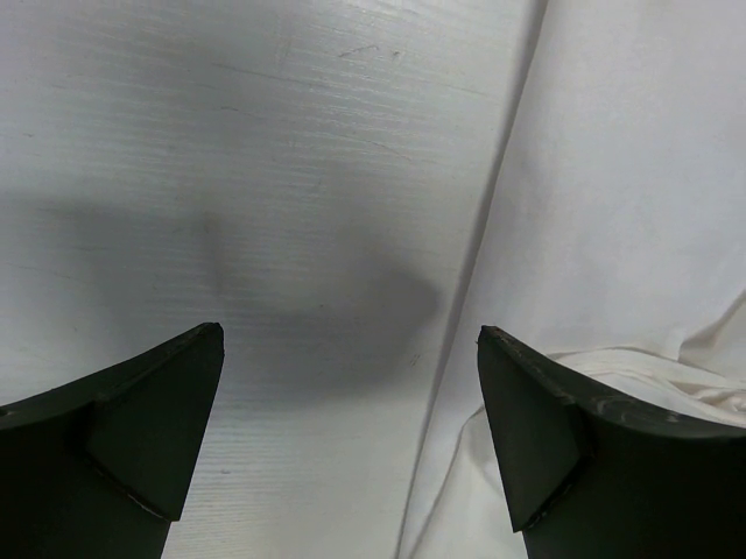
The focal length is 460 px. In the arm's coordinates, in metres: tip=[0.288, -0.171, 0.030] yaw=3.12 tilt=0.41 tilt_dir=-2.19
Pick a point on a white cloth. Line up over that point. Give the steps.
White cloth: at (612, 247)
Spot straight below the gripper: (337, 305)
Gap right in the image ~ 0.103 m
Gap up in the image ~ 0.015 m
Image right, in the arm's axes = (cos(yaw), sin(yaw)) = (cos(3.12), sin(3.12)) = (-1.000, 0.022)
Image up, in the arm's axes = (-sin(yaw), cos(yaw)) = (-0.022, -1.000)
Move = gap right * image right + gap up * image up = 0.103 * (-1.000, 0.022) + 0.015 * (-0.022, -1.000) = (-0.103, -0.013) m
New position = tip + move = (0.288, -0.171) + (-0.103, -0.013) = (0.185, -0.184) m
Distance to move = sqrt((-0.103)**2 + (-0.013)**2) = 0.104 m
Lined up to begin with (within 0.02 m)? 0.104 >= 0.02, so no
